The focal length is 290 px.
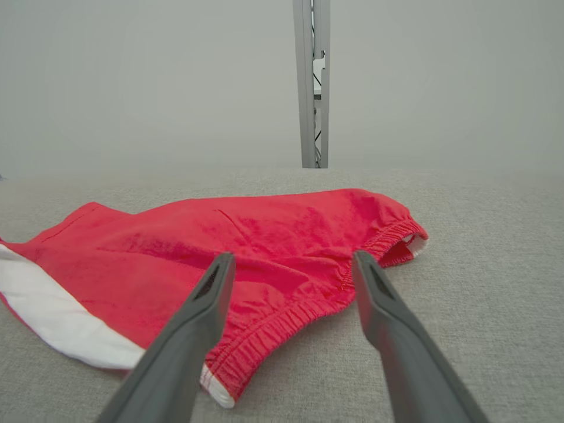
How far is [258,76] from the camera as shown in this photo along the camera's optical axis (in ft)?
2.18

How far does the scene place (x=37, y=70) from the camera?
726 millimetres

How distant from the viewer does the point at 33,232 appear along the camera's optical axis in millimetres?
323

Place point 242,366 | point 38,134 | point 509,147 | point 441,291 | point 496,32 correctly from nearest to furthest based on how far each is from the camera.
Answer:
point 242,366 → point 441,291 → point 496,32 → point 509,147 → point 38,134

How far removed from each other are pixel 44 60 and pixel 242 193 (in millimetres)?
710

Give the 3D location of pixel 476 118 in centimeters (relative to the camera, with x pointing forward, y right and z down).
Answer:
(63.2, 42.5, -20.4)

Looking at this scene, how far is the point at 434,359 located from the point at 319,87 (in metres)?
0.68

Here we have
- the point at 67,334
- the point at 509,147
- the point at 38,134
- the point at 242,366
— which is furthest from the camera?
the point at 38,134

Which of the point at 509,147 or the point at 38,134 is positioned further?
the point at 38,134

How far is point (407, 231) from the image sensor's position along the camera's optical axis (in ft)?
0.70

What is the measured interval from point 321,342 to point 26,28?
0.94m

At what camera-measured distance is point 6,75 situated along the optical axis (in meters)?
0.74

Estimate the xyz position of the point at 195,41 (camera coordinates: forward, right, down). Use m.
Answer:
(0.648, -0.185, -0.364)

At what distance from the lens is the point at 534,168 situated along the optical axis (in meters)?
0.66

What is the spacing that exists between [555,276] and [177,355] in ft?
0.93

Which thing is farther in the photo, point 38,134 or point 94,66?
point 38,134

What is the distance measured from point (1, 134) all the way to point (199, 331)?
1124 millimetres

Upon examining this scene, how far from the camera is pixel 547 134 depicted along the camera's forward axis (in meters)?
0.61

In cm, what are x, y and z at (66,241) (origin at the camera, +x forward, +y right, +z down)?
(26.0, -19.4, 2.7)

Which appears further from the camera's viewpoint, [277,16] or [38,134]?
[38,134]

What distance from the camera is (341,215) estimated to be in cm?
26.2

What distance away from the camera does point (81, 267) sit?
8.70 inches

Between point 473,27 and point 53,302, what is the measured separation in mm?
764
